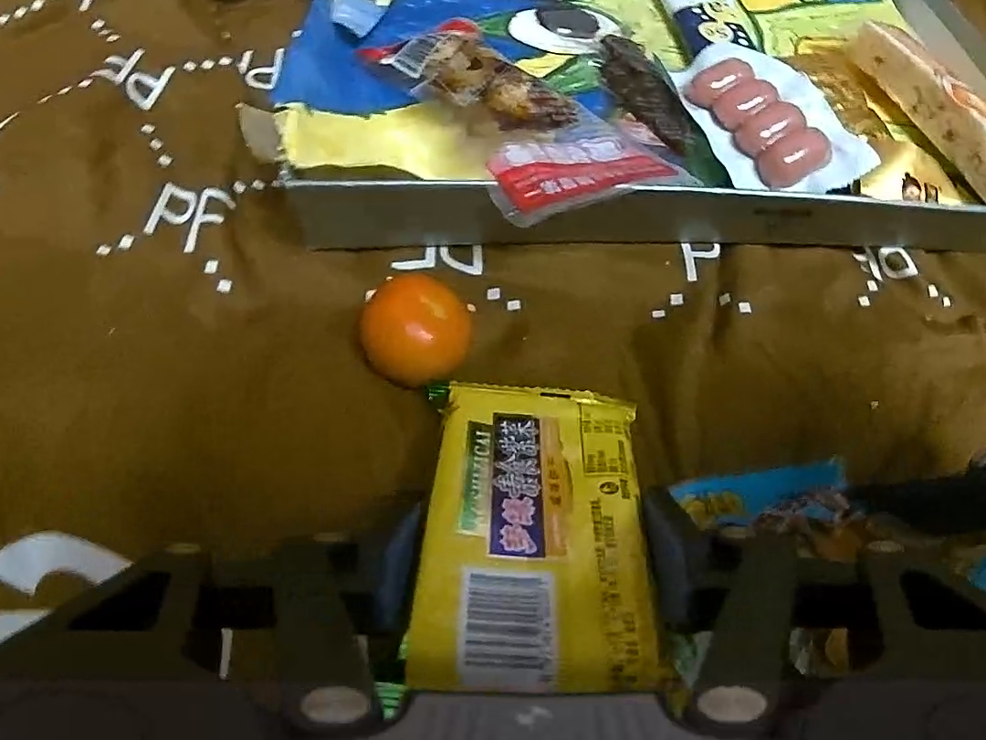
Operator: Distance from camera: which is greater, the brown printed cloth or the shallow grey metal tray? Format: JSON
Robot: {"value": "shallow grey metal tray"}
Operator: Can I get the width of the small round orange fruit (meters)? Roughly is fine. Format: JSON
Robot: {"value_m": 0.03}
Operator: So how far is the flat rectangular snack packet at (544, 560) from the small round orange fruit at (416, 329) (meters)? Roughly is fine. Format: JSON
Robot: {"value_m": 0.09}
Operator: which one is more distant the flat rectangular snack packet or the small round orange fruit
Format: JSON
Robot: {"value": "small round orange fruit"}
